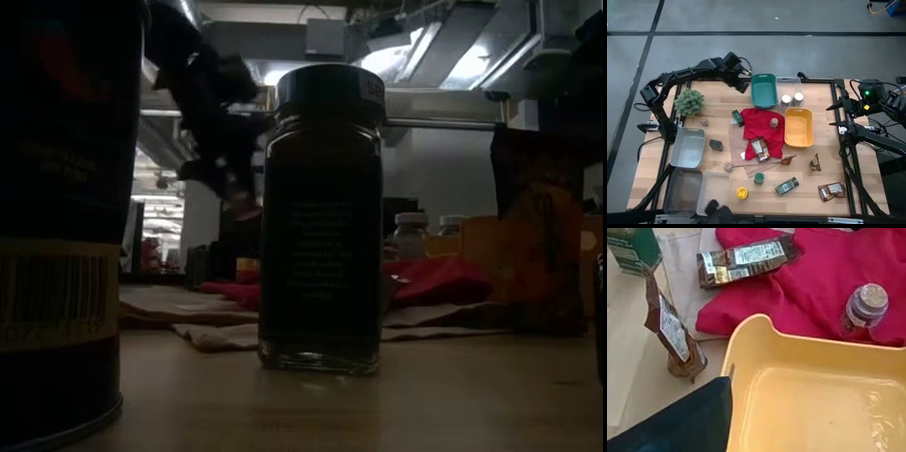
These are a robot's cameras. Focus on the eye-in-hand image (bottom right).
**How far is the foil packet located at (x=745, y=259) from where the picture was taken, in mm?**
459 millimeters.

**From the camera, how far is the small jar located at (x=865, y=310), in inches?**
14.9 inches.

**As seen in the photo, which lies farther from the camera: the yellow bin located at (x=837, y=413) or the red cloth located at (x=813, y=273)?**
The red cloth.

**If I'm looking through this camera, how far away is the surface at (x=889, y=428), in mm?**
361 millimeters.

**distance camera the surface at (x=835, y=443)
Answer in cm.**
35.9 centimeters.

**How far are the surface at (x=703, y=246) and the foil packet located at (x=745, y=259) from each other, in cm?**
8.1 centimeters.

